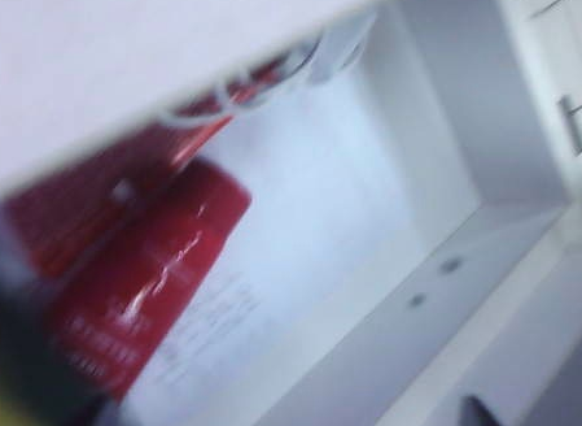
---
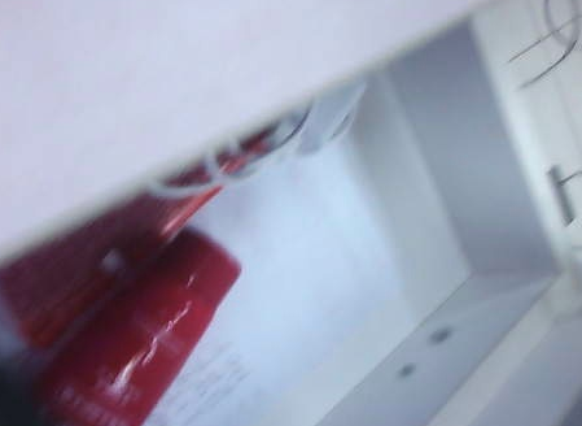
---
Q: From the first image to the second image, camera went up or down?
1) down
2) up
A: 2)
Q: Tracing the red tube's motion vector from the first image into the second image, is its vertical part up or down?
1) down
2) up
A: 1)
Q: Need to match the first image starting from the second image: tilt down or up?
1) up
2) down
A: 2)
